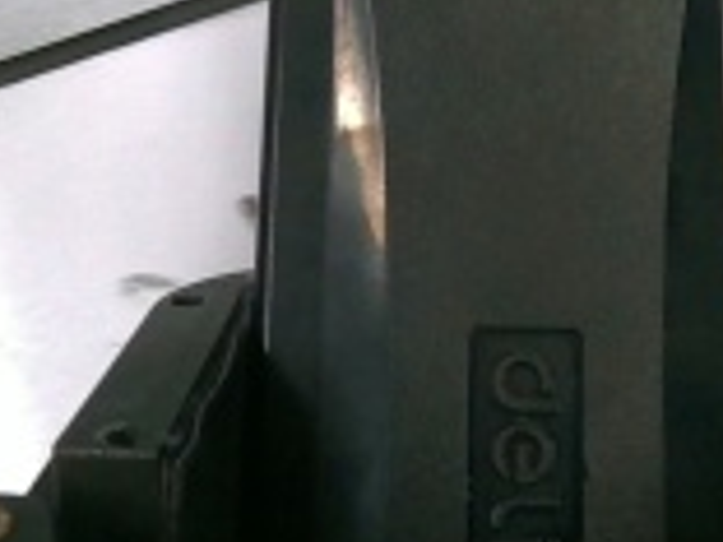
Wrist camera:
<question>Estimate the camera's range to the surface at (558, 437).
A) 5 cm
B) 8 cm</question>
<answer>B</answer>
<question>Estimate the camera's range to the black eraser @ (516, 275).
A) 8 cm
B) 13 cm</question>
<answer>A</answer>
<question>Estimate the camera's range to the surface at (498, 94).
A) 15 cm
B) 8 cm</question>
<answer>B</answer>
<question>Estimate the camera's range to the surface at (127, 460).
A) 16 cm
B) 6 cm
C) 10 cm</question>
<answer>B</answer>
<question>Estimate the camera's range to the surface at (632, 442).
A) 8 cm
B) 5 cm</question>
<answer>A</answer>
